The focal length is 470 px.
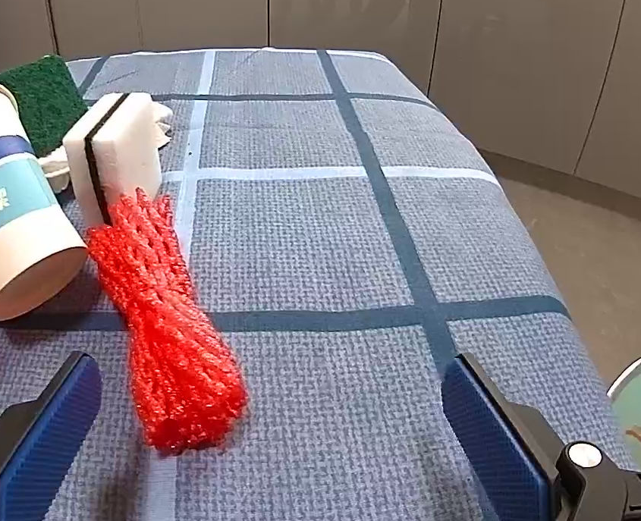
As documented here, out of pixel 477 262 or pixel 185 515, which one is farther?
pixel 477 262

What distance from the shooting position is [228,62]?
379 millimetres

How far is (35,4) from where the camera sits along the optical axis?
1.21m

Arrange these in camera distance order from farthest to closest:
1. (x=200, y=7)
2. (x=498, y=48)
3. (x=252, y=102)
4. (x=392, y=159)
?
(x=200, y=7), (x=498, y=48), (x=252, y=102), (x=392, y=159)

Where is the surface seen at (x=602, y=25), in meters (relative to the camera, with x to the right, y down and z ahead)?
(0.655, -0.509, 0.817)

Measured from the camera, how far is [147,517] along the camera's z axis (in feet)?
0.40

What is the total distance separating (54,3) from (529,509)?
170.4cm

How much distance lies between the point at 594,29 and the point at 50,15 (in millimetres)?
1617

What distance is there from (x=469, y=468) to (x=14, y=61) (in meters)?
1.94

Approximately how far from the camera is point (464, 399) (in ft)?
0.34

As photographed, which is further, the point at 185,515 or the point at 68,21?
the point at 68,21

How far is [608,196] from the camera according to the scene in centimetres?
108.5

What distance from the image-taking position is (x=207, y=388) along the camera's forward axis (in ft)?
0.41

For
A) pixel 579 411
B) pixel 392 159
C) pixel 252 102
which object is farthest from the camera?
pixel 252 102

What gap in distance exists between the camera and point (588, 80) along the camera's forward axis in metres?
0.92

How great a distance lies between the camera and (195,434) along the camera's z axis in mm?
133

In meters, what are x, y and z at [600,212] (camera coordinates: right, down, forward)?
(0.766, -0.117, 1.107)

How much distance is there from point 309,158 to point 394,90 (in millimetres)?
133

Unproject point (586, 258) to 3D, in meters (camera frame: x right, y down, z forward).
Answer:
(0.633, 0.003, 0.982)

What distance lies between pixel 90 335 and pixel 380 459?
121 mm

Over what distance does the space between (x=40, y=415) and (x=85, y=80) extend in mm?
356

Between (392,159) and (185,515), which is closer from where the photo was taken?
(185,515)

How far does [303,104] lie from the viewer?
329mm
